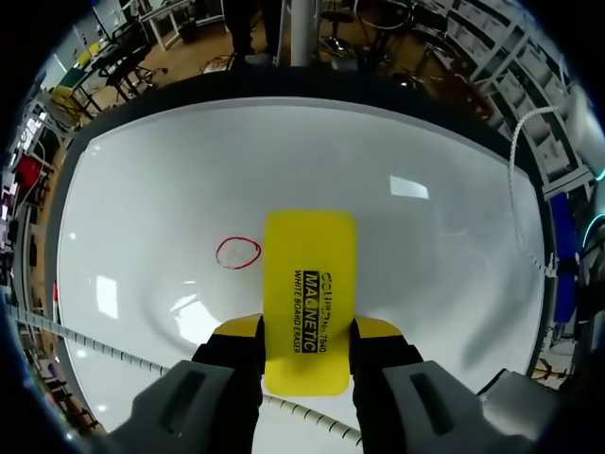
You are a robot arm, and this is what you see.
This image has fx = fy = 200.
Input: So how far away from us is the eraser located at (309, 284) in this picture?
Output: approx. 9.3cm
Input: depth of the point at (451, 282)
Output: approx. 14.8cm
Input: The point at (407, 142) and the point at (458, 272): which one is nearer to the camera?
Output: the point at (458, 272)
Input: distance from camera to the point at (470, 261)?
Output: approx. 15.3cm
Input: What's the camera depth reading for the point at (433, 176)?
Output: approx. 16.8cm
